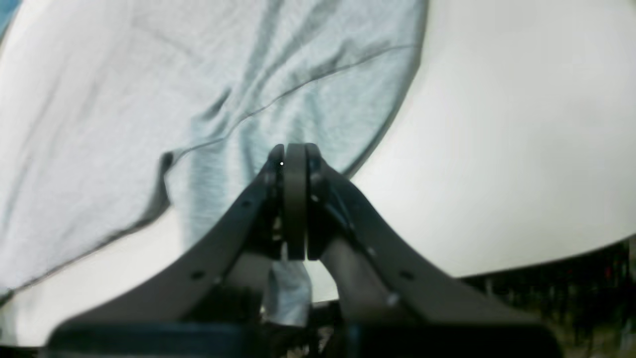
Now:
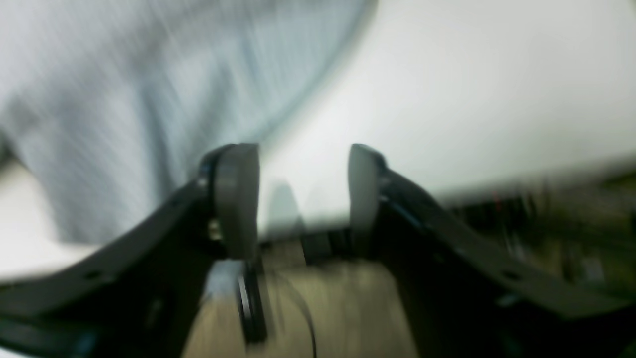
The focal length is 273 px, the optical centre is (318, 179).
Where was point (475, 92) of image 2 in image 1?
[535, 149]
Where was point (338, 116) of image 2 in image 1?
[396, 184]
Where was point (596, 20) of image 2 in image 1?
out of view
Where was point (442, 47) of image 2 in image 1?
[492, 112]
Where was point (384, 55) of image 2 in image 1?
[434, 127]
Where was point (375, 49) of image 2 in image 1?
[425, 123]
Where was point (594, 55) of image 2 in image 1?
out of view
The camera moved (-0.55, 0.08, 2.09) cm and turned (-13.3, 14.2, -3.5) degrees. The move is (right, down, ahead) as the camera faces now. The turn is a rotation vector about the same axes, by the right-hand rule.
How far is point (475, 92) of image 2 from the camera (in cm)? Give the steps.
Same point in image 1: (535, 149)
Lens distortion: small
Without the rotation = (535, 149) rotated by (13.3, -14.2, 3.5) degrees = (451, 102)
Parallax in x = 451 - 475 = -24 px
Pixels from centre = 451 - 318 = 133 px
Depth = (focal length × move right - pixels from centre × move ahead) / parallax = (273 × (-0.55) - 133 × 2.09) / (-24) = (-150.15 - 277.97) / (-24) = -428.12 / (-24) = 17.8 cm
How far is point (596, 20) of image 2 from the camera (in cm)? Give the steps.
Same point in image 1: out of view, so can't triangulate
Depth ≈ 18.6 cm
